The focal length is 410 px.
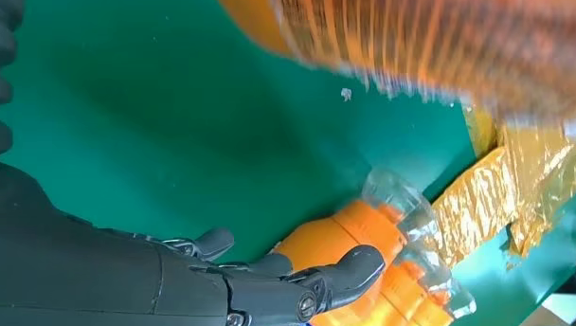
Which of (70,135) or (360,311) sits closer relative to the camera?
(70,135)

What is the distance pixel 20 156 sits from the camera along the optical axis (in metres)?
0.20

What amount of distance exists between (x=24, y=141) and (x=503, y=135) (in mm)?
381

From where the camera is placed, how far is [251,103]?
0.809ft

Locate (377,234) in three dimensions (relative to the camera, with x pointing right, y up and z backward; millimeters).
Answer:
(63, -50, -287)

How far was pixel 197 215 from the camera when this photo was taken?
0.26 meters

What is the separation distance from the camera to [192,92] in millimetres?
225

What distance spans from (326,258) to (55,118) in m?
0.18

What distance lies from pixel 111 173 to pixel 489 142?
33.6 cm

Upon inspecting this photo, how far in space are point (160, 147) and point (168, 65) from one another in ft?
0.15

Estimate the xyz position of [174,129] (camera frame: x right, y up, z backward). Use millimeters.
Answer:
(-64, 19, -229)

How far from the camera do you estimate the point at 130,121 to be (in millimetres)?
215

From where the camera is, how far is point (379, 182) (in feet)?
1.00

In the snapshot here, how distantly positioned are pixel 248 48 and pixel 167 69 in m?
0.05

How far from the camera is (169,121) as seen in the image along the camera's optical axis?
0.23 metres

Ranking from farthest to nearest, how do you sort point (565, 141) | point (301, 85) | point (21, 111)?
point (565, 141), point (301, 85), point (21, 111)

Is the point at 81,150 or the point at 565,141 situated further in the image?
the point at 565,141

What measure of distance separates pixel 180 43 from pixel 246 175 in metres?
0.10

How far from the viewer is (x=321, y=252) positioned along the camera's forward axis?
0.28 metres

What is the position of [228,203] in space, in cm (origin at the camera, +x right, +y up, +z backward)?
(-3.9, -2.7, -26.9)

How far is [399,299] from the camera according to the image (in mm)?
338

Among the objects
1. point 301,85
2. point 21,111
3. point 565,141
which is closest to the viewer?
point 21,111

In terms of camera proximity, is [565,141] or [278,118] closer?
[278,118]
